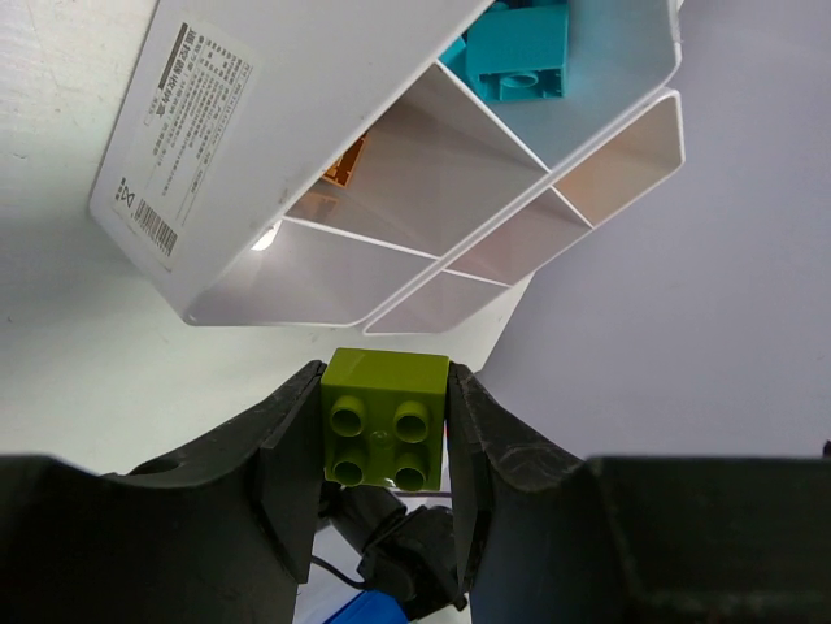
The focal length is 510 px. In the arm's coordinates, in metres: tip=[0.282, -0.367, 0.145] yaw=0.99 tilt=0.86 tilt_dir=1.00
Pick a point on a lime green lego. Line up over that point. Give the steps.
Lime green lego: pixel (382, 397)
Spot straight below the gripper: (152, 199)
Error right in the picture ≈ -0.014 m, ignoring height (the point only appears right of the landing spot because of the viewpoint)
Error up in the picture ≈ 0.017 m, ignoring height (the point only appears below the landing spot because of the viewpoint)
Picture right, in the arm's axes = (cos(yaw), sin(yaw)) = (cos(0.99), sin(0.99)) = (0.549, 0.836)
Picture up, in the arm's axes = (-sin(yaw), cos(yaw)) = (-0.836, 0.549)
Move = error right × picture right + error up × picture up = -0.014 × (0.549, 0.836) + 0.017 × (-0.836, 0.549) = (-0.022, -0.002) m
New position = tip + move = (0.282, -0.367) + (-0.022, -0.002) = (0.260, -0.369) m
Length of the move = √((-0.022)² + (-0.002)²) = 0.022 m
Lined up already (within 0.02 m)? 0.022 ≥ 0.02, so no
